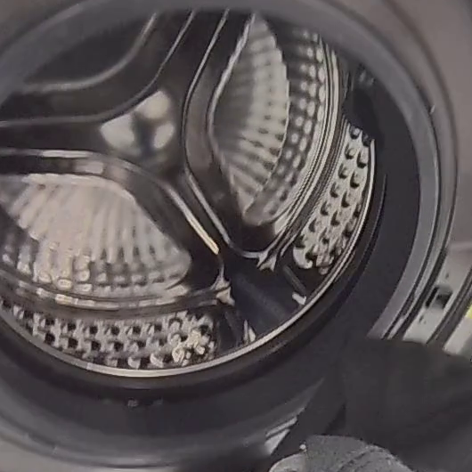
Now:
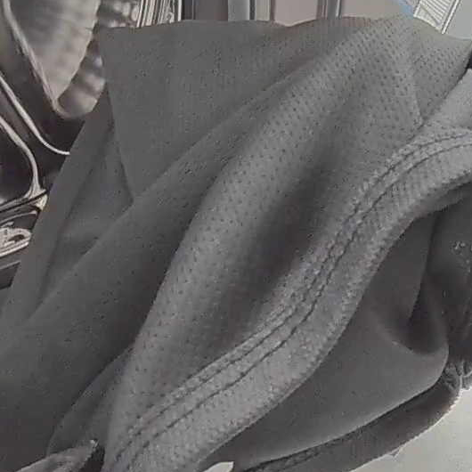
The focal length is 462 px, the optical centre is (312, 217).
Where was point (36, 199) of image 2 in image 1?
[219, 293]
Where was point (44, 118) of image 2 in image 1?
[234, 227]
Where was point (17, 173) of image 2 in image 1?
[206, 268]
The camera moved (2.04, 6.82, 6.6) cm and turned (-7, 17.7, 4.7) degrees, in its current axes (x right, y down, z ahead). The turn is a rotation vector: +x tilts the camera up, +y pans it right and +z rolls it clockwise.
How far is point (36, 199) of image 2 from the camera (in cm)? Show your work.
Match in image 1: (219, 293)
Lens distortion: too large to triangulate
Depth by eye ≈ 50.0 cm
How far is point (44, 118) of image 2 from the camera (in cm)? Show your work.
Match in image 1: (234, 227)
Lens distortion: too large to triangulate
Depth by eye ≈ 47.0 cm
